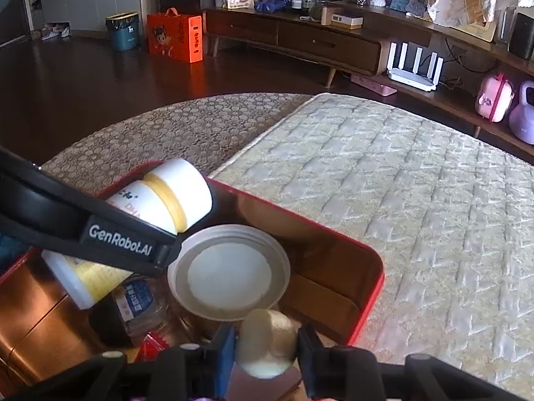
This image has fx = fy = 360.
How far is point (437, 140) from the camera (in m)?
0.396
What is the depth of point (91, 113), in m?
1.542
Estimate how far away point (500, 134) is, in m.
1.208
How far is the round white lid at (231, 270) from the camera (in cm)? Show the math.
True span ≈ 7.5 cm
Edge pixels: (172, 296), (283, 248)
Span in pixels = √((283 - 172)² + (296 - 248)²) = 121 px
Distance = focal length · true span / span in pixels = 360 · 7.5 / 121 = 22.3 cm
